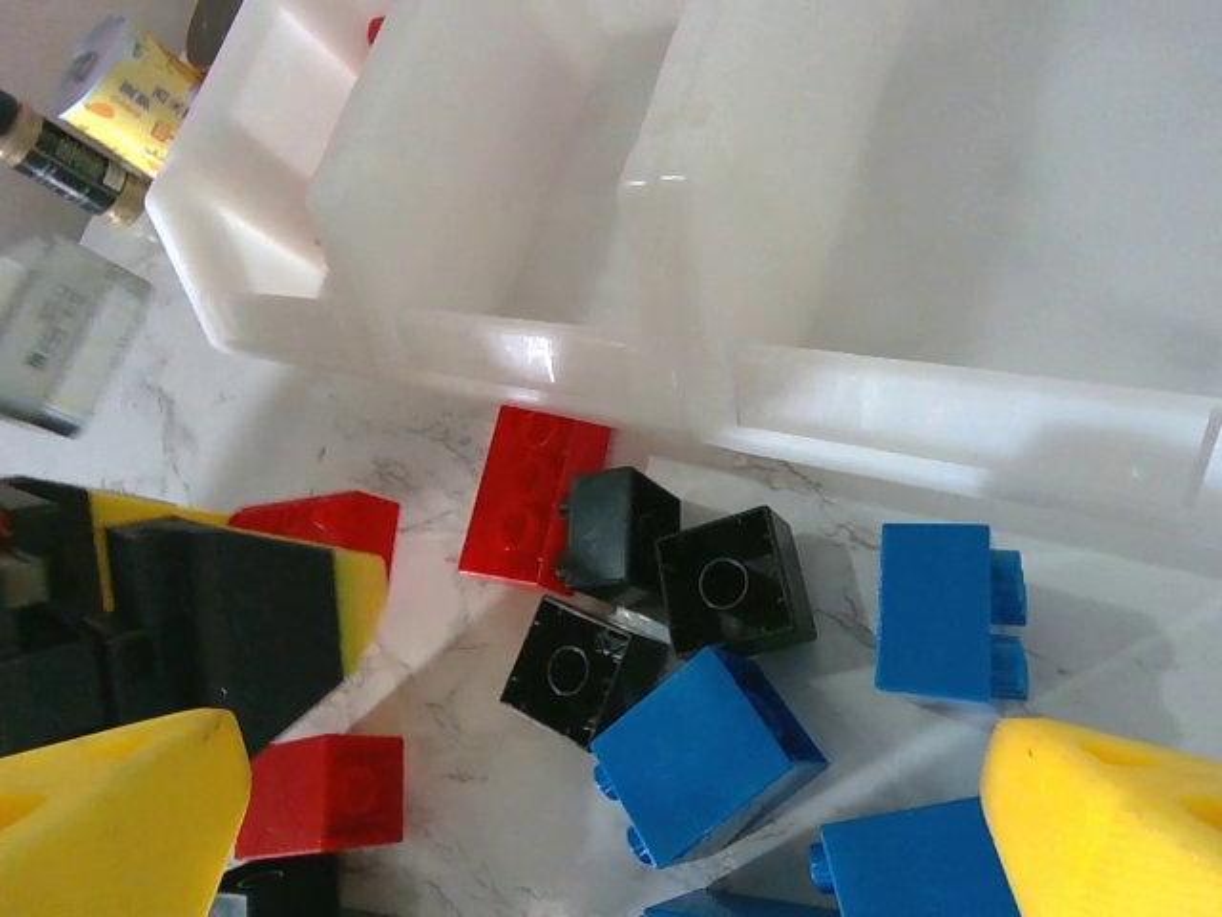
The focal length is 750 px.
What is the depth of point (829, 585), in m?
0.195
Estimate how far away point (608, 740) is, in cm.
17.7
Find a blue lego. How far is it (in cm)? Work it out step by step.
Location: (711, 753)
Opposite edges: (628, 813), (779, 700)
Span in the image = sqrt((779 - 628)^2 + (813 - 700)^2) = 189 px
True span ≈ 4.4 cm
Distance = focal length * true span / span in the image = 750 * 4.4 / 189 = 17.5 cm
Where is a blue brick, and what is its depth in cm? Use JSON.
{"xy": [927, 860], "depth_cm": 13.8}
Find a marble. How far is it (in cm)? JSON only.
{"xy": [197, 425], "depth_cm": 37.2}
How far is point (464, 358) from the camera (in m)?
0.233
